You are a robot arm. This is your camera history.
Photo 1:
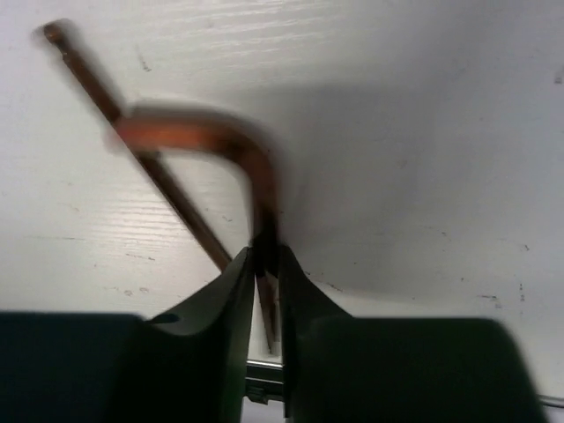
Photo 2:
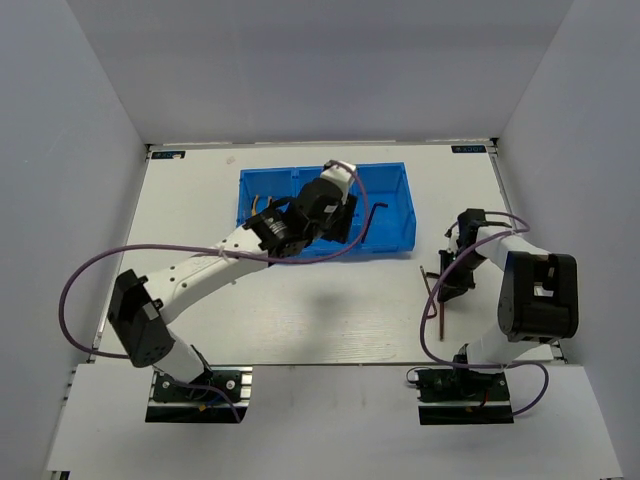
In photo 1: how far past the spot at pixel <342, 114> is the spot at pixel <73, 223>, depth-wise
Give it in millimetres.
around 66 mm

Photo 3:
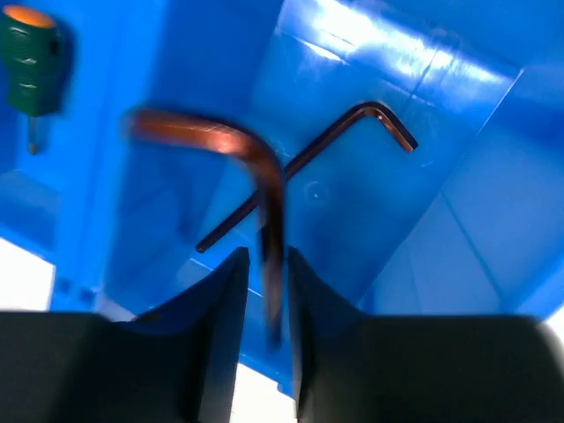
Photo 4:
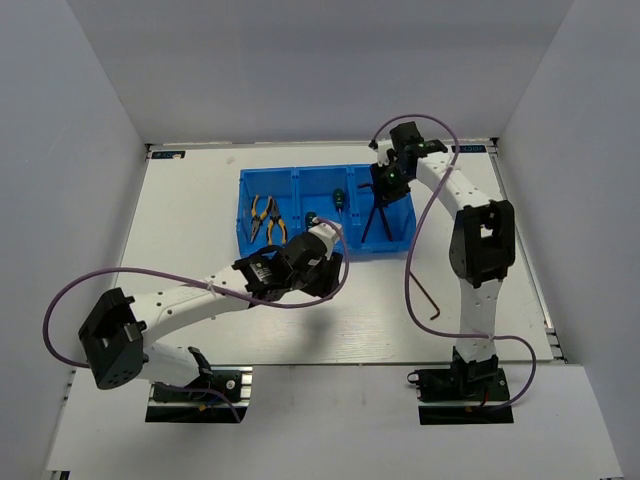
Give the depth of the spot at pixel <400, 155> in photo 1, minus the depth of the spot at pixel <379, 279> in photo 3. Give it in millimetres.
-131 mm

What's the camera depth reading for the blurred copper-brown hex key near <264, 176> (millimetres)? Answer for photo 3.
around 105 mm

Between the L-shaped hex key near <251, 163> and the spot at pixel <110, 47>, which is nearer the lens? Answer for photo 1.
the spot at pixel <110, 47>

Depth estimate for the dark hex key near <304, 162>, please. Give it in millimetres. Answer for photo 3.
around 208 mm

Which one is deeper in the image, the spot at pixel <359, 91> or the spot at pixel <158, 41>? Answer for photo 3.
the spot at pixel <359, 91>

